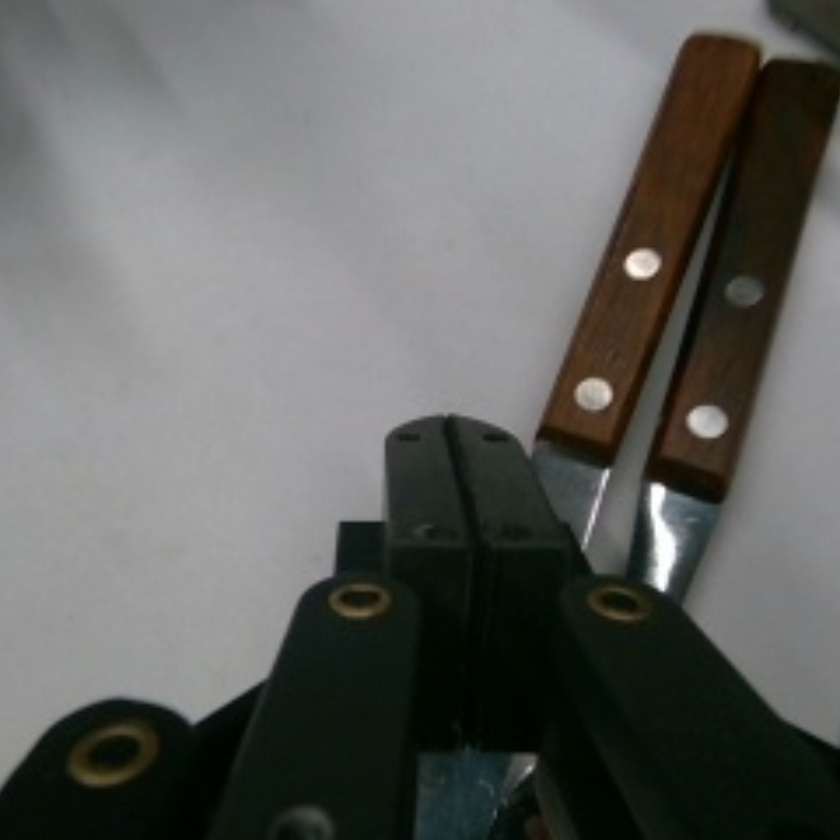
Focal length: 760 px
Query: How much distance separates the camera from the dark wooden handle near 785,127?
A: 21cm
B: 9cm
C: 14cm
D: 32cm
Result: C
